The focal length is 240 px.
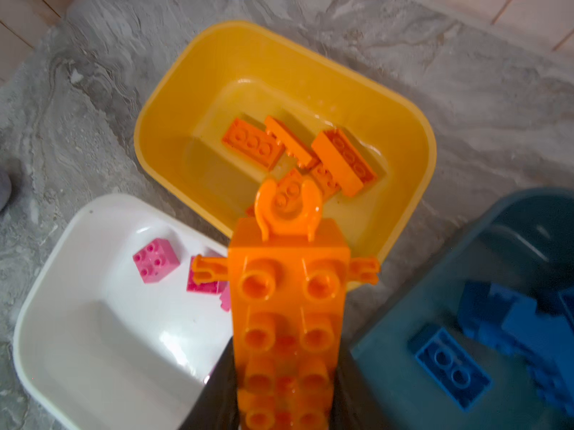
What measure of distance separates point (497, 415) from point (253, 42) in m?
0.379

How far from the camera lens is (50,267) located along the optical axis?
0.679 ft

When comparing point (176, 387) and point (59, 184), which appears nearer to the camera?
point (176, 387)

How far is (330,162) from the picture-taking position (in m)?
0.229

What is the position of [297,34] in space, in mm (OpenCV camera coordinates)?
(12, -208, 293)

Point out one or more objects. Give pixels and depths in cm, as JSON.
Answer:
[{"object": "long orange brick", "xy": [287, 297], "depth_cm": 6.2}]

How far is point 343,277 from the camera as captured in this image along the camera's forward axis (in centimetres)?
6.3

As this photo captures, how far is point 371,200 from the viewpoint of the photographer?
24.2 centimetres

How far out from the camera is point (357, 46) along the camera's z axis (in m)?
0.281

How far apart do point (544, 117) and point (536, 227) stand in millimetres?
119

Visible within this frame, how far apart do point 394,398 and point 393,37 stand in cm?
34.8

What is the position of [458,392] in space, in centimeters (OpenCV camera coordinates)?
(13.5, 13.1, 19.5)

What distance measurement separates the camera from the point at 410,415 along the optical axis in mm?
211

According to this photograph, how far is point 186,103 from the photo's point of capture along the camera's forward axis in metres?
0.255

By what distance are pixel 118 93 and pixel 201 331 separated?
30.1 centimetres

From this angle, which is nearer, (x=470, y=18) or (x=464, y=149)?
(x=464, y=149)

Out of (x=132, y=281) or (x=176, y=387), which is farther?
(x=132, y=281)

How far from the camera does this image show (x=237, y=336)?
2.56 inches
